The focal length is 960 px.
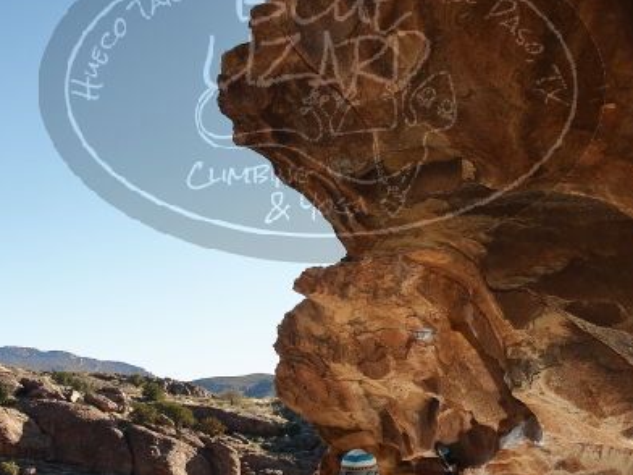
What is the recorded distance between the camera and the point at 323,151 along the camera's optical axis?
6.65 m

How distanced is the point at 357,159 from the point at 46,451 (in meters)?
24.8

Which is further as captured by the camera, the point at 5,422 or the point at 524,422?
the point at 5,422

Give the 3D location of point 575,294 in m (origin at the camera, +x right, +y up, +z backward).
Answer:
(1.63, -0.36, -6.03)

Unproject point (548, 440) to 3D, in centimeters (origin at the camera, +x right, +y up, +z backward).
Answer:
(174, -152, -717)

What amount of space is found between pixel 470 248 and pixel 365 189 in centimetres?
84

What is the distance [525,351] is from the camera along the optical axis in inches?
254

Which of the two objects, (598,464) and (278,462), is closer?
(598,464)

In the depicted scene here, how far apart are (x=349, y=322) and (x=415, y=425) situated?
4.30 ft

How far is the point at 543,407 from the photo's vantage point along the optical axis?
6722 millimetres

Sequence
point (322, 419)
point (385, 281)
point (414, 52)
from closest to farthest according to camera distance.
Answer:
1. point (414, 52)
2. point (385, 281)
3. point (322, 419)

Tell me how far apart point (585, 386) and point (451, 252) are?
1.26m

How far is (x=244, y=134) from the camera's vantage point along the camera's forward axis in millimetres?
6803

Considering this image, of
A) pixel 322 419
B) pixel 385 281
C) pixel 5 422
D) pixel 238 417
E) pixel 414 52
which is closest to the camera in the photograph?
pixel 414 52

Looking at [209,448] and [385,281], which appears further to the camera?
[209,448]

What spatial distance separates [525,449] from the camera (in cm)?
745

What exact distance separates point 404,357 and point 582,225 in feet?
6.37

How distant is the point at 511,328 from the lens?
252 inches

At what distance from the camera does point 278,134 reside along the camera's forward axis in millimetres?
6743

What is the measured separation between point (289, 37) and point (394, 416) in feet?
11.6

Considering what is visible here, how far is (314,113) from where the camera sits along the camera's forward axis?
21.5 ft

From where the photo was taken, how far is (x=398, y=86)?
591 cm

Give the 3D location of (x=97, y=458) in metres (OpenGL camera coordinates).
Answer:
(-6.58, -6.64, -28.78)
